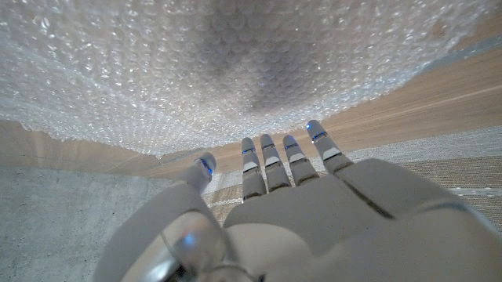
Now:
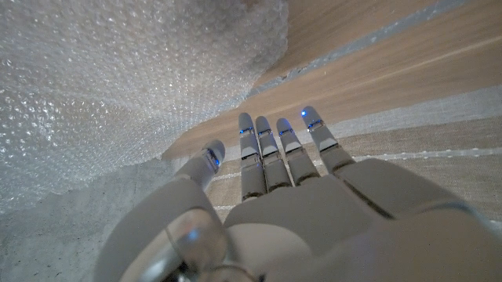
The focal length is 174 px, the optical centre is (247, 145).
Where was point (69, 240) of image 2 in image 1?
[76, 261]
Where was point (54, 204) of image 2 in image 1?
[65, 224]
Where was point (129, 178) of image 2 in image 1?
[139, 198]
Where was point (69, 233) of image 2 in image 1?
[76, 254]
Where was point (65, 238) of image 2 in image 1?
[72, 260]
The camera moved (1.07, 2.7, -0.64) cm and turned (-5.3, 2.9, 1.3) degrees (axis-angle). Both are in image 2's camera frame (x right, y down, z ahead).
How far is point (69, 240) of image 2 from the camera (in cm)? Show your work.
Same point in image 1: (76, 261)
Lens distortion: small, but non-square pixels can throw off triangulation
Depth ≈ 70.7 cm
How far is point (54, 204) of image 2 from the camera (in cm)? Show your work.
Same point in image 1: (65, 224)
Lens distortion: small, but non-square pixels can throw off triangulation
Depth ≈ 70.7 cm
